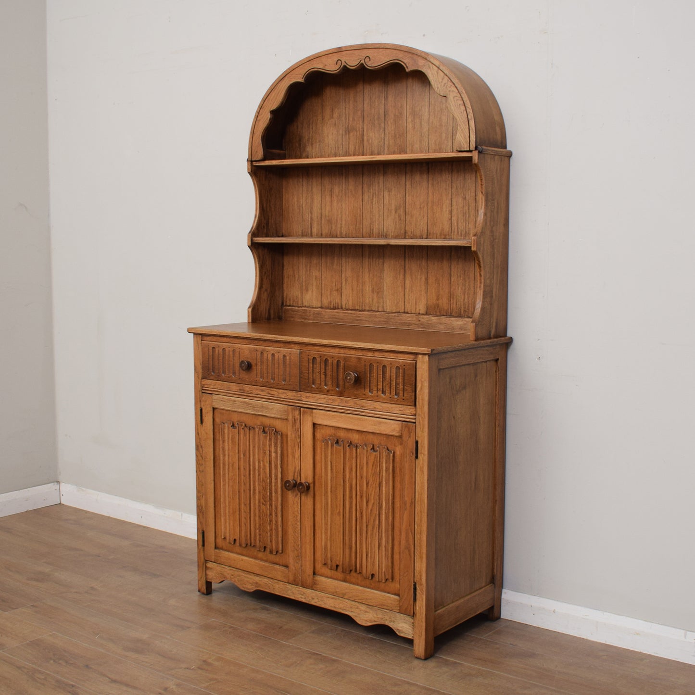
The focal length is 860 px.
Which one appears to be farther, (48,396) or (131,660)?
(48,396)

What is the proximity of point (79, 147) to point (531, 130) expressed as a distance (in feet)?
8.31

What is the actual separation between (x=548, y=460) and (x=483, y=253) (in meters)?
0.80

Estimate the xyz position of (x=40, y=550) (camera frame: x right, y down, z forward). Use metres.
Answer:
(-1.43, 0.94, 3.98)

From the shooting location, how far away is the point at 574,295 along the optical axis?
3055mm

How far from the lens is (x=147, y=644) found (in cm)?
300

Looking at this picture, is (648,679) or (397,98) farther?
(397,98)

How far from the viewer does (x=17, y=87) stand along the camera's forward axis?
4473mm

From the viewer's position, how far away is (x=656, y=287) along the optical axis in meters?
2.88

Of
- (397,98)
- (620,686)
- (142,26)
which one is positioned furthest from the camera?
(142,26)

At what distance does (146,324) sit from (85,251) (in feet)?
1.91

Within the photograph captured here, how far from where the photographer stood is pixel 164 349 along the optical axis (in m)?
4.28

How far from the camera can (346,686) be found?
2717 mm

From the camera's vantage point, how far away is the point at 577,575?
312cm

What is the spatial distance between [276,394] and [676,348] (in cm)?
141

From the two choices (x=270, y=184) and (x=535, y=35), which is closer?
(x=535, y=35)

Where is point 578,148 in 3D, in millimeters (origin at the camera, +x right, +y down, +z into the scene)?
(810, -695, 2996)

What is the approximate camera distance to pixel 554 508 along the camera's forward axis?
315cm

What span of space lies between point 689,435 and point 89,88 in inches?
133

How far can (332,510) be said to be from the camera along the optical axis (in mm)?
3082

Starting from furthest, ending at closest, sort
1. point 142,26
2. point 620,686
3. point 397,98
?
point 142,26, point 397,98, point 620,686

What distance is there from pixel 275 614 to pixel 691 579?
1508mm

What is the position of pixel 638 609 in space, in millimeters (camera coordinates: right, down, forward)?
(1017, 916, 2992)
